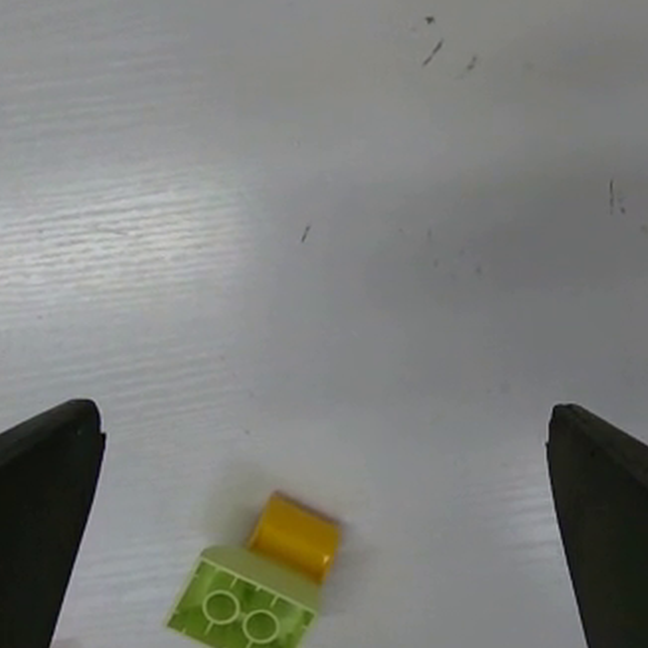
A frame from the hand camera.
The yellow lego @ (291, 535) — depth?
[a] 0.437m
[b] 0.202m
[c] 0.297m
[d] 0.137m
c
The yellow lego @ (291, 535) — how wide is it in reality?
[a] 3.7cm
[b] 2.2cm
b
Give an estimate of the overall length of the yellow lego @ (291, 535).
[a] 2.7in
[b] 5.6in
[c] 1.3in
c
